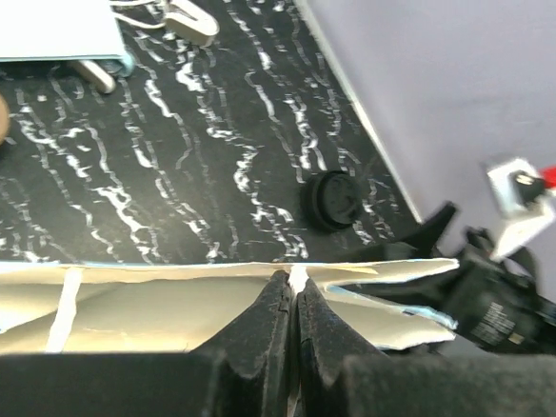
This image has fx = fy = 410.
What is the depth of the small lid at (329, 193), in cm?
55.8
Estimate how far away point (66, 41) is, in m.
0.43
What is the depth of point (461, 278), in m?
0.27
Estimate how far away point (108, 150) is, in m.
0.47
